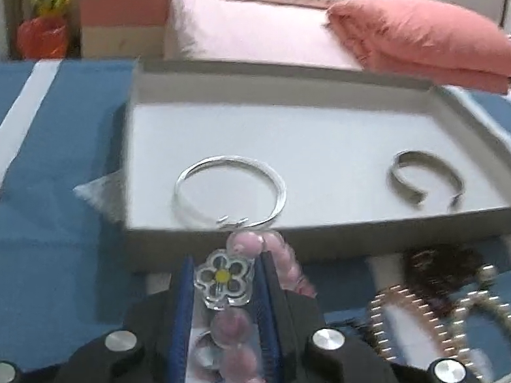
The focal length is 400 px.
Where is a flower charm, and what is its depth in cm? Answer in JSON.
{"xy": [224, 278], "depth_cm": 12.0}
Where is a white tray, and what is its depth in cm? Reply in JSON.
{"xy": [329, 131], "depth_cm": 34.5}
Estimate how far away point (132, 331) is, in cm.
8.2
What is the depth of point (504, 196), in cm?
29.9
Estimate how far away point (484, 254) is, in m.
0.241
